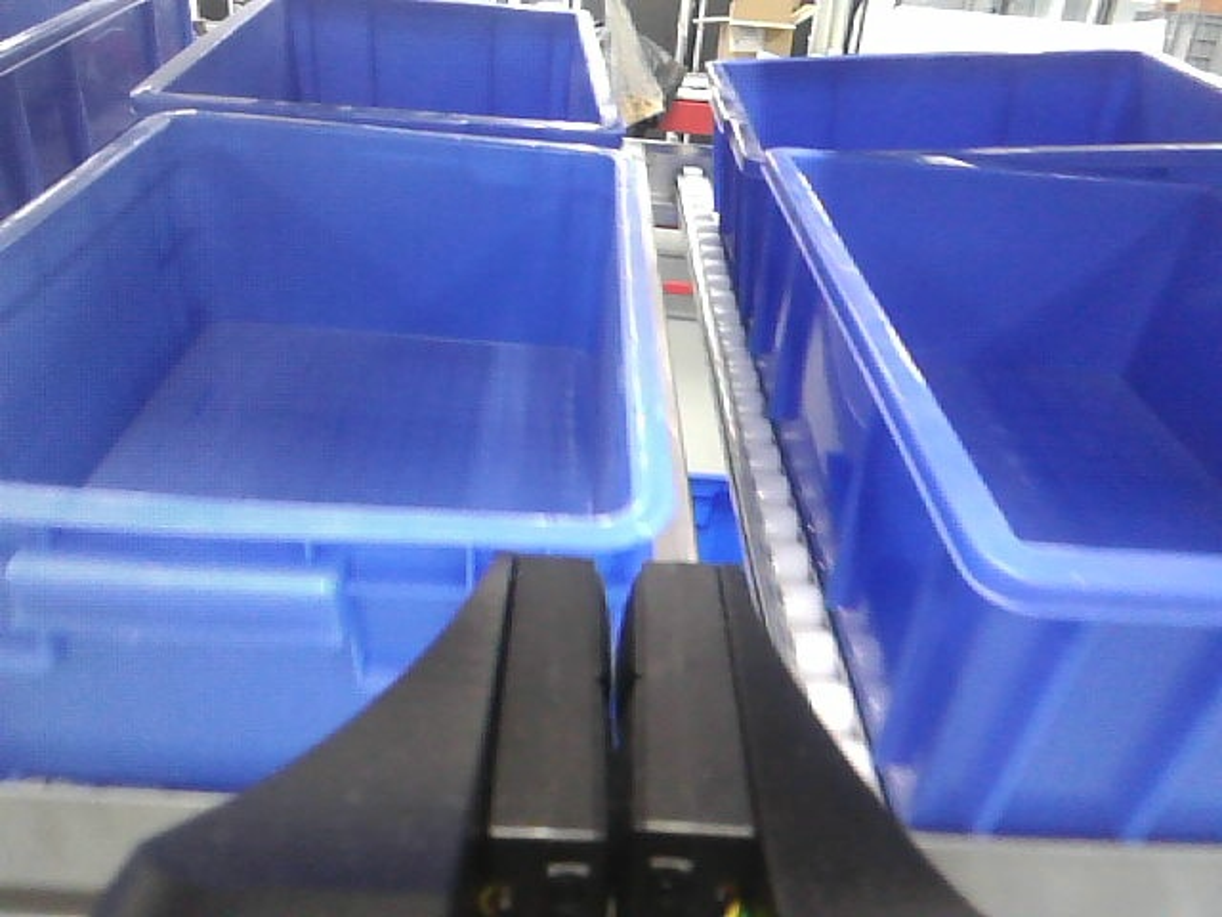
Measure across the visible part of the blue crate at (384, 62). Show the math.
Actual span ≈ 35.0 cm
Opposite edges: (193, 49), (608, 79)
Span in the image = √((608 − 193)² + (79 − 49)²) = 416 px
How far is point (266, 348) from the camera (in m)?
0.694
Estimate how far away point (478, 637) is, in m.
0.100
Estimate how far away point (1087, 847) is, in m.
0.402
